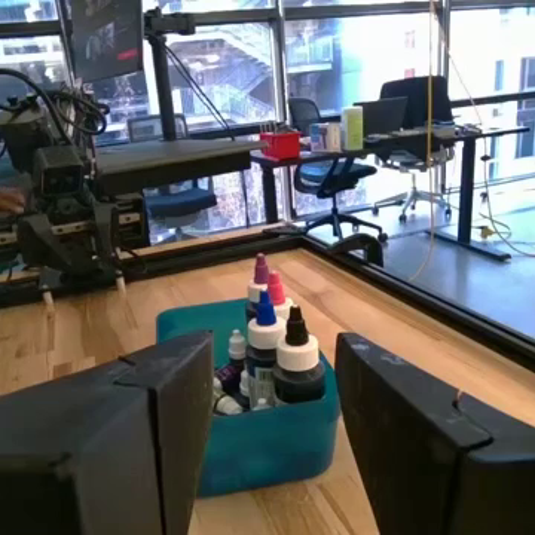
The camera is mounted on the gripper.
- the move from the small bottle near (296, 373) to the teal box near (271, 446) in camera left/right, up/down, forward/back? I need it in centimeters.
- 1.6 cm to the left; 4.7 cm down; 0.0 cm forward
- Quick one: the small bottle narrower than 5 cm?
- Yes
